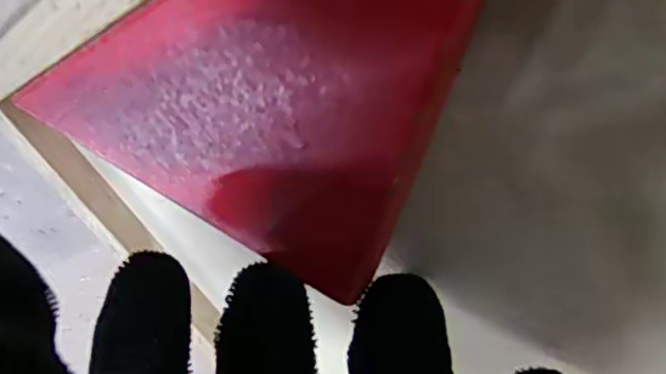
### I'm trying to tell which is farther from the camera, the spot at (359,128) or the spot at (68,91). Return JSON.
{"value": "spot at (68,91)"}

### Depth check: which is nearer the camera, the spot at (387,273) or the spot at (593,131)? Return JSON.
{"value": "spot at (593,131)"}

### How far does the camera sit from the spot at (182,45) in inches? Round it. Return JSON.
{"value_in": 4}

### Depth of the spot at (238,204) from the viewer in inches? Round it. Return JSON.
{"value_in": 5}

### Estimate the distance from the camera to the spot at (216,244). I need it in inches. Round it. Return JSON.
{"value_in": 7}

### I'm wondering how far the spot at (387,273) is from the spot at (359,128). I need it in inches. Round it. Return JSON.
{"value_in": 2}

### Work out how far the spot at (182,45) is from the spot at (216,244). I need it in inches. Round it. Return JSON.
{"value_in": 3}

